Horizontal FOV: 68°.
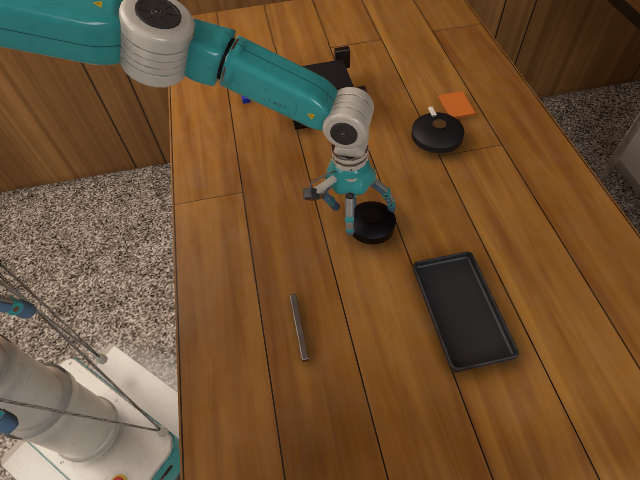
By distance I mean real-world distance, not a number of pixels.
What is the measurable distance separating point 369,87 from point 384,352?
66.8cm

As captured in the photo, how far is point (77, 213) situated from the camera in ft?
6.83

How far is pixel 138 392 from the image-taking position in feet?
4.87

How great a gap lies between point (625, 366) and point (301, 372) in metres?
0.50

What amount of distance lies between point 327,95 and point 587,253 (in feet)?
1.80

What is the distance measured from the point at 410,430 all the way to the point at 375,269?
277 mm

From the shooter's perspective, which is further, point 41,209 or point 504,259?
point 41,209

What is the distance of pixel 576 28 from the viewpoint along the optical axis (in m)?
2.09

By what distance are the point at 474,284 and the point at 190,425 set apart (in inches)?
20.20

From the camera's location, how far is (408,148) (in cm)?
101.3

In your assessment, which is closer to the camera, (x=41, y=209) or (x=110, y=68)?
(x=110, y=68)

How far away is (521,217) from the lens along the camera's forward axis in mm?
896

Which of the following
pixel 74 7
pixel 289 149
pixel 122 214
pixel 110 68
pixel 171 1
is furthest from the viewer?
pixel 122 214

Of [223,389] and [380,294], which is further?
[380,294]

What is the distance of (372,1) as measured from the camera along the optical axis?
1357 mm

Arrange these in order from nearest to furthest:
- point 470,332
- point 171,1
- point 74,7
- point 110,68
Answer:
point 74,7 < point 171,1 < point 470,332 < point 110,68

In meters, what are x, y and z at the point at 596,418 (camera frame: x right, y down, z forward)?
(0.402, 0.260, 0.685)

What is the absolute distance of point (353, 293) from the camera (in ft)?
2.69

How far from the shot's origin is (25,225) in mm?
2057

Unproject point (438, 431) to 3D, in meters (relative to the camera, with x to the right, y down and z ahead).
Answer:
(0.172, 0.278, 0.684)

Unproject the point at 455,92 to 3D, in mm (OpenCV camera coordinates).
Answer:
(316, -344, 1097)

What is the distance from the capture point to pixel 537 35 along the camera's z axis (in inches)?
81.80

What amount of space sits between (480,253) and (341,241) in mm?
254
